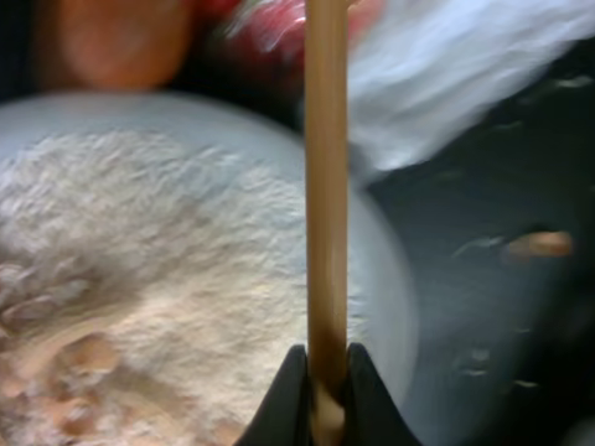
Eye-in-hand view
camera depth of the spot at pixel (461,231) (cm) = 16.1
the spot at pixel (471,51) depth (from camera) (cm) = 13.0
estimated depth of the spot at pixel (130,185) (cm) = 13.1
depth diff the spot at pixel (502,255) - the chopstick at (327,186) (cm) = 8.8
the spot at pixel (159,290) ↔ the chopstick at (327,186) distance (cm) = 8.4
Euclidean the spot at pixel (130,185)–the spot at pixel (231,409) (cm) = 9.2
